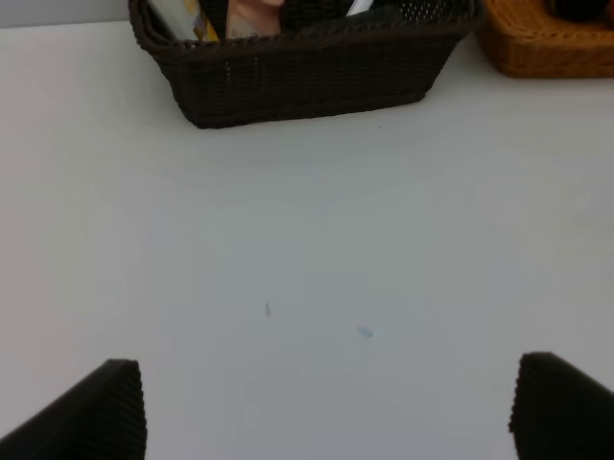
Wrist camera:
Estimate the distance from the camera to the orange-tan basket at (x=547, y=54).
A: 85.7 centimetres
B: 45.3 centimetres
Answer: B: 45.3 centimetres
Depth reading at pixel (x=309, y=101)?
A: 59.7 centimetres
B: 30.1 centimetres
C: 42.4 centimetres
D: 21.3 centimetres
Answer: C: 42.4 centimetres
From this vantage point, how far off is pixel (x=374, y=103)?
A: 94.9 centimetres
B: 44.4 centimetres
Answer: B: 44.4 centimetres
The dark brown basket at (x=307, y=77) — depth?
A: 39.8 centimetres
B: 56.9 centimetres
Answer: A: 39.8 centimetres
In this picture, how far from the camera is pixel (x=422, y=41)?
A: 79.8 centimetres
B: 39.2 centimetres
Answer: B: 39.2 centimetres
